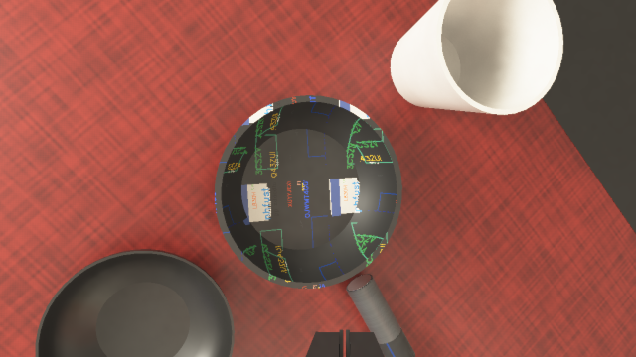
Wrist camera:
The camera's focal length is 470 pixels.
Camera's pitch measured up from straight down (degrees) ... 16
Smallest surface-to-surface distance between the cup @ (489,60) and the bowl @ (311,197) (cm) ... 4
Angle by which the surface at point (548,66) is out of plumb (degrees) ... 9
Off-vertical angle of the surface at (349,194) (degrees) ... 90
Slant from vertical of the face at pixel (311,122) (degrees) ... 39
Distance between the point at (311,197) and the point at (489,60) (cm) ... 16
